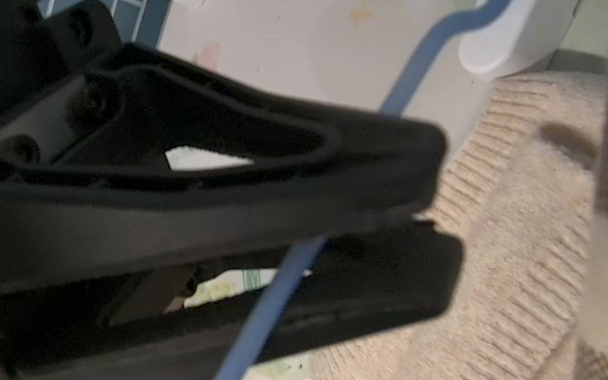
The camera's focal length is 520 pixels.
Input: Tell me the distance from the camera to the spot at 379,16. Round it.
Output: about 45 cm
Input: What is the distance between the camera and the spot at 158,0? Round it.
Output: about 69 cm
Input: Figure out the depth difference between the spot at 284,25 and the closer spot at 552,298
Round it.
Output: about 19 cm
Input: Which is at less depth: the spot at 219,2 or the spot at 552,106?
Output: the spot at 552,106
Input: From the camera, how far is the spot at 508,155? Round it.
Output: about 36 cm
